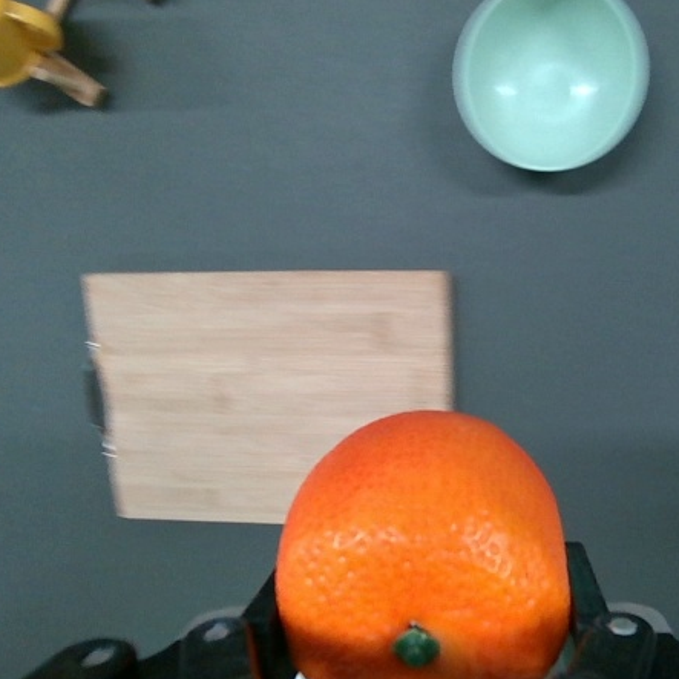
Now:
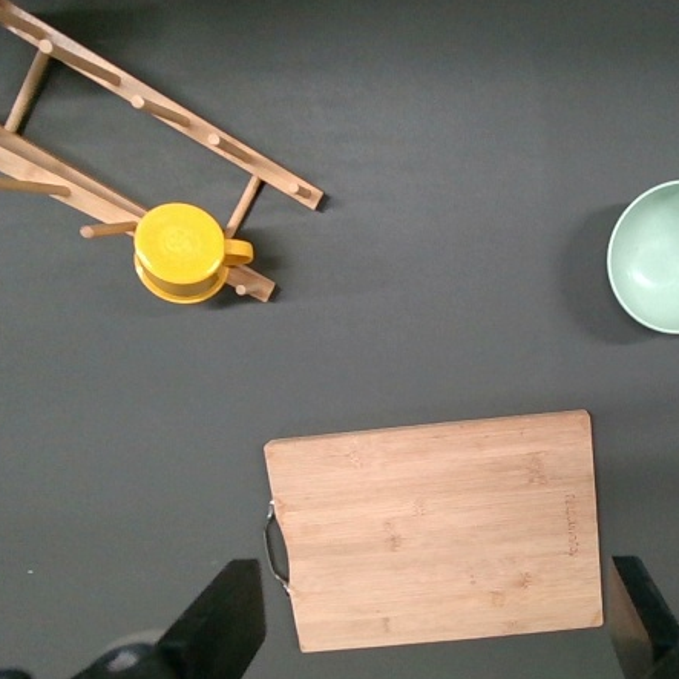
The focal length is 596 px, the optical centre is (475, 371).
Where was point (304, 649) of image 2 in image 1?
[123, 514]
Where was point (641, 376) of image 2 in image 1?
[512, 237]
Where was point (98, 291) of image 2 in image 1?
out of view
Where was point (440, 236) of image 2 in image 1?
[290, 48]
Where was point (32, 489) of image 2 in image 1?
out of view
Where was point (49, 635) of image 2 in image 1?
out of view
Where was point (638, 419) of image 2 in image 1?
[506, 289]
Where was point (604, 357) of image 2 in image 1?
[470, 211]
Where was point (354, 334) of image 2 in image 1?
[191, 158]
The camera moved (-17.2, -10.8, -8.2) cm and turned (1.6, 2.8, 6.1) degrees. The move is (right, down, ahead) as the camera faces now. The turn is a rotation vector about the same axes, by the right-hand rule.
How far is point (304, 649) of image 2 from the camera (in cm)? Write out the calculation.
Match in image 1: (123, 514)
Lens distortion: small
Without the rotation = (123, 514) rotated by (-1.6, -2.8, -6.1) degrees = (98, 576)
Disparity in x = 98 − 304 = -206 px
Pixels from centre = 98 − 475 = -377 px
Depth = (focal length × move right − pixels from centre × move ahead) / disparity = (596 × (-17.2) − (-377) × (-8.2)) / (-206) = (-10251.2 − 3091.4) / (-206) = -13342.6 / (-206) = 64.8 cm
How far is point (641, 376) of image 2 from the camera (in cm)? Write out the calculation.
Match in image 1: (512, 237)
Lens distortion: small
Without the rotation = (512, 237) rotated by (-1.6, -2.8, -6.1) degrees = (469, 253)
Disparity in x = 469 − 641 = -172 px
Pixels from centre = 469 − 475 = -6 px
Depth = (focal length × move right − pixels from centre × move ahead) / disparity = (596 × (-17.2) − (-6) × (-8.2)) / (-172) = (-10251.2 − 49.2) / (-172) = -10300.4 / (-172) = 59.9 cm
